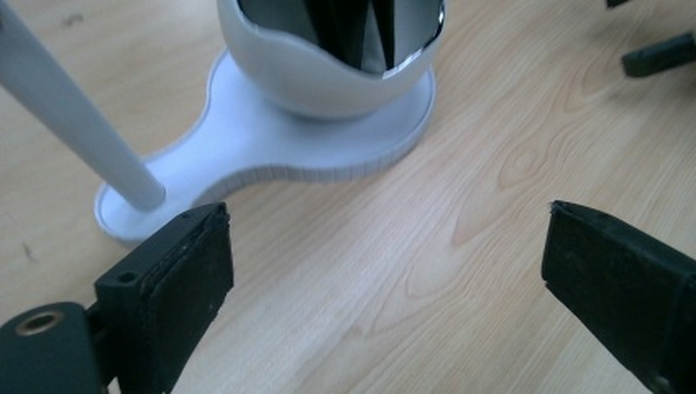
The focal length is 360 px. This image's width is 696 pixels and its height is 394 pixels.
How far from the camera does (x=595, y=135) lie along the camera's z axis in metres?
0.26

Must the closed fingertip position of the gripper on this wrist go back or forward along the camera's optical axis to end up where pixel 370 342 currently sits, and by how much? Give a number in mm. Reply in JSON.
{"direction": "forward", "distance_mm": 69}

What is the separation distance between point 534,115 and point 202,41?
27.7 centimetres

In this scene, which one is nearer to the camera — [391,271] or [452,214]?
[391,271]

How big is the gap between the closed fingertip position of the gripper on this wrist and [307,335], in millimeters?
100

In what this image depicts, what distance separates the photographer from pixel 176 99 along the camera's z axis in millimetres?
267

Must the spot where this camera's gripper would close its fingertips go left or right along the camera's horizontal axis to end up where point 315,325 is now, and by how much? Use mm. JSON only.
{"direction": "left", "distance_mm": 27}

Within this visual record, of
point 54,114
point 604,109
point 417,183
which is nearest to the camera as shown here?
point 54,114

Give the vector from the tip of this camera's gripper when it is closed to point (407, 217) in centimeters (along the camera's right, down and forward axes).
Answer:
(2.7, 0.6, 10.7)

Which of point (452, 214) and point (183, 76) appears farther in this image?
point (183, 76)

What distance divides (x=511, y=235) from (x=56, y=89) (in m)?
0.23

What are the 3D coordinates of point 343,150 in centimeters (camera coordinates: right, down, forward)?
(-0.2, -3.0, 23.0)

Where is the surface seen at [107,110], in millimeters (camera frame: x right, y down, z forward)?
(-176, -63, 260)

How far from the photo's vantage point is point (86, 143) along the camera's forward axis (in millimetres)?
157

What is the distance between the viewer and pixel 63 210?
0.22 m

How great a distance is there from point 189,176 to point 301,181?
0.07m

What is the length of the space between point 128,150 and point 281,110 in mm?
101

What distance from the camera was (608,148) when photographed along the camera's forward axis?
0.826ft

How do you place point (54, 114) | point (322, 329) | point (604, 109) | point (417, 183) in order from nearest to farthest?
point (54, 114), point (322, 329), point (417, 183), point (604, 109)

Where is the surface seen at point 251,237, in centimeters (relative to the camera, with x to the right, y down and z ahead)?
(-5.6, 2.4, 21.0)

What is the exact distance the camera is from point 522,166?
0.24 metres

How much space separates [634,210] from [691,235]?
0.03 meters

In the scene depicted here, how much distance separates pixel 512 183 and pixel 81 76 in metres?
0.33

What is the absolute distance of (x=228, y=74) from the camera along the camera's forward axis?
0.27m

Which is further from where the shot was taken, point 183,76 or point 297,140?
point 183,76

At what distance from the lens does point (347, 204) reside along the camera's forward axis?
223 mm

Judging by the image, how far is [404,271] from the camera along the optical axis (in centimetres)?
20.1
